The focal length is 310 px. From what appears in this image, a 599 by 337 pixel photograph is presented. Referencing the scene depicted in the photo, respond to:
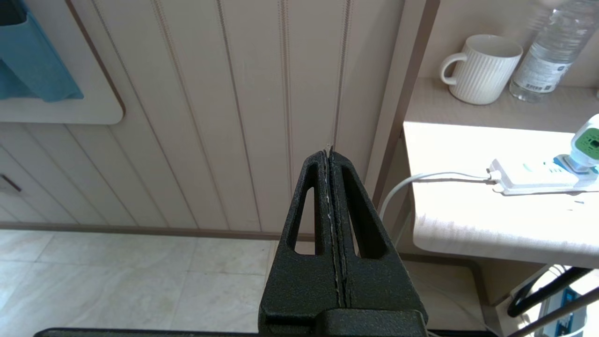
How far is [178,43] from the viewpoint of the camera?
24.60 inches

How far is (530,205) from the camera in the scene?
0.407 m

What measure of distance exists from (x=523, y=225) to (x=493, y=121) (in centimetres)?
20.9

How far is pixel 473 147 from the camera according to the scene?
1.572ft

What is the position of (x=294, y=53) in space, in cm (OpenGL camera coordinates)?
(-1.2, 24.9, -62.6)

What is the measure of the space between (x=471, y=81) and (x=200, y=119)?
1.964ft

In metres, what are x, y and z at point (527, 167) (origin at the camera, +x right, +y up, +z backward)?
(0.314, 0.010, -0.418)

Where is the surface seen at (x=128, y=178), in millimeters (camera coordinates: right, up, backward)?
(-534, -11, -947)

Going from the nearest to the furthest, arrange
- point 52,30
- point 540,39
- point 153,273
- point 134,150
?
point 540,39, point 52,30, point 134,150, point 153,273

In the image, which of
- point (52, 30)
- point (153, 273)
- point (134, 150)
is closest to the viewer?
point (52, 30)

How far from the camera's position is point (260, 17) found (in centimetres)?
57.9

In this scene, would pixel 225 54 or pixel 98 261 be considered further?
pixel 98 261

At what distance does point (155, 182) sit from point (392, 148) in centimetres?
74.1

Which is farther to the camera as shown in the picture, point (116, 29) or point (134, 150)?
point (134, 150)

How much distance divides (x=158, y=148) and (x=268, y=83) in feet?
1.264

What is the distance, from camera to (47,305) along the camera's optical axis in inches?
40.68

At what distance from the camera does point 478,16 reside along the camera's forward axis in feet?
1.748

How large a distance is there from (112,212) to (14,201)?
13.84 inches

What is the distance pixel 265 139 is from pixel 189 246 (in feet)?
1.915

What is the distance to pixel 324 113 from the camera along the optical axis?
73.4 centimetres

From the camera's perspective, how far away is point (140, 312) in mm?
992

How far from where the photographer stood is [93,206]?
107.2cm

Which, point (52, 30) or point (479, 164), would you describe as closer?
point (479, 164)
